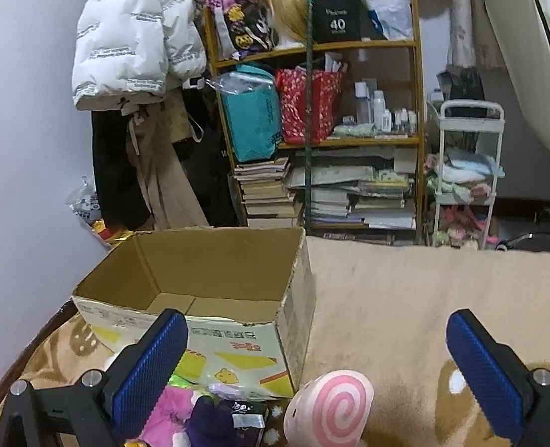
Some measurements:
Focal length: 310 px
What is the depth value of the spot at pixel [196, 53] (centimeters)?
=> 86.9 centimeters.
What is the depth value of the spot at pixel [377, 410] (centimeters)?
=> 24.0 centimeters.
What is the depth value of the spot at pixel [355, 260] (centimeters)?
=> 44.8 centimeters.
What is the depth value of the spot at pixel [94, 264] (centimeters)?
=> 120.6 centimeters.
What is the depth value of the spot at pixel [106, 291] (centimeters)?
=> 34.1 centimeters.
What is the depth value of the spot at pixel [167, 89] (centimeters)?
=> 93.2 centimeters.
